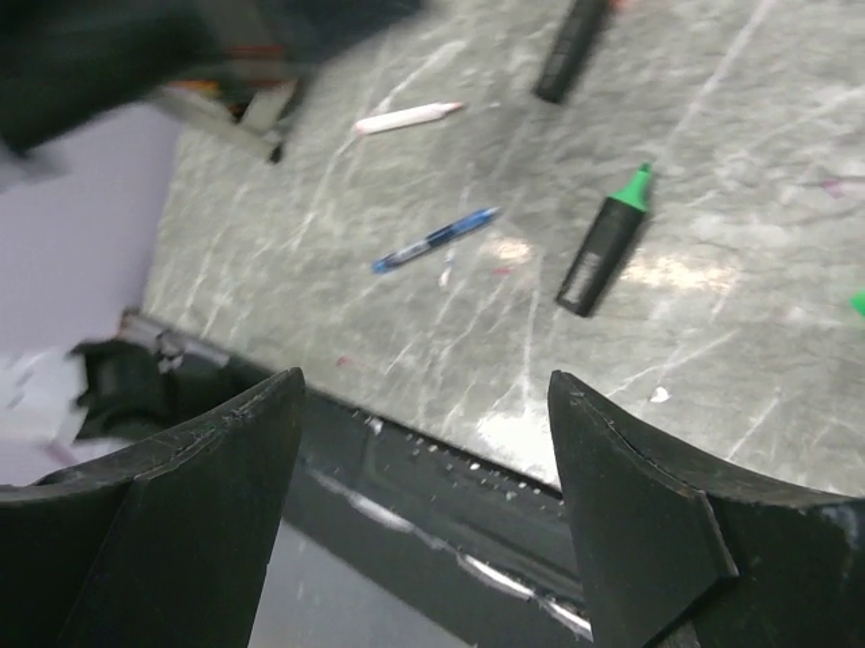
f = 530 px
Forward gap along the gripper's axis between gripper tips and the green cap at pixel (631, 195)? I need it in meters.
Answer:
0.180 meters more.
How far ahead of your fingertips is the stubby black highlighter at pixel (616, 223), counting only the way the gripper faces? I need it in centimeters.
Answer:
Still 16.7 centimeters.
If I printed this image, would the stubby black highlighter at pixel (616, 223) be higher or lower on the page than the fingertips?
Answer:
The stubby black highlighter at pixel (616, 223) is higher in the image.
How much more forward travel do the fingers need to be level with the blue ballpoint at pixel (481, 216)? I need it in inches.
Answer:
8.9 inches from the fingertips.
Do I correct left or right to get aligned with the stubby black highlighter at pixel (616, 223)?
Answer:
That's right.
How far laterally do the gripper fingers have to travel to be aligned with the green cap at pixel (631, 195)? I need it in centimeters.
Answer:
Maybe 11.6 centimeters to the right.
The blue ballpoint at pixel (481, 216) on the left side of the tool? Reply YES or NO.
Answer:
NO
